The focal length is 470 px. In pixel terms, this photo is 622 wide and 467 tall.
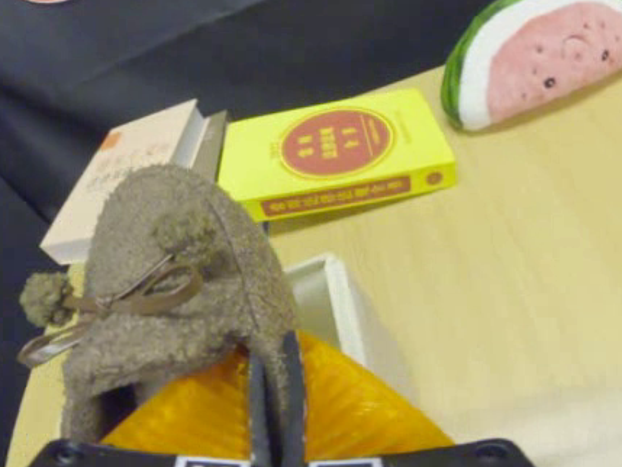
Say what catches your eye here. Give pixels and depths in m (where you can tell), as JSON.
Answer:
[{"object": "watermelon-slice plush", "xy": [550, 51], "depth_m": 0.455}, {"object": "pale book", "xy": [123, 160], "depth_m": 0.570}, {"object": "yellow book", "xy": [339, 158], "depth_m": 0.516}, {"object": "brown felt shoe", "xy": [174, 282]}, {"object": "storage box", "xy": [348, 300]}]

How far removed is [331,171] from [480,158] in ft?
0.59

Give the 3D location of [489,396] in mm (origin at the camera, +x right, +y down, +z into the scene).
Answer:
(143, 163, 344)

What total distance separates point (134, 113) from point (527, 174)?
689 mm

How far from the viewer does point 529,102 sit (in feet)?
1.64

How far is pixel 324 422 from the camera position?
0.350ft

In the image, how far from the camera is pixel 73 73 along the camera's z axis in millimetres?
733

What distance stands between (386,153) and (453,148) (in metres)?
0.10

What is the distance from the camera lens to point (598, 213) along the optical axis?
40.7cm

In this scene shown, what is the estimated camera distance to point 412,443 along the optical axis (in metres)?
0.10

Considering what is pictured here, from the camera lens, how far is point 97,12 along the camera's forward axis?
0.65m

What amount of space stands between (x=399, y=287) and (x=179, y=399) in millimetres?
361

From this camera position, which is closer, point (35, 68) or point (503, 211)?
point (503, 211)

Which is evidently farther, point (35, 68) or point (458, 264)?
point (35, 68)

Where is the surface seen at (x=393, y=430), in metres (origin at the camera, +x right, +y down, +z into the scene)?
(0.020, 0.056, 0.102)

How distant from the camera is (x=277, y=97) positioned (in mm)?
804

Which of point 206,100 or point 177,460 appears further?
point 206,100

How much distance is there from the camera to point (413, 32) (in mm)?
722
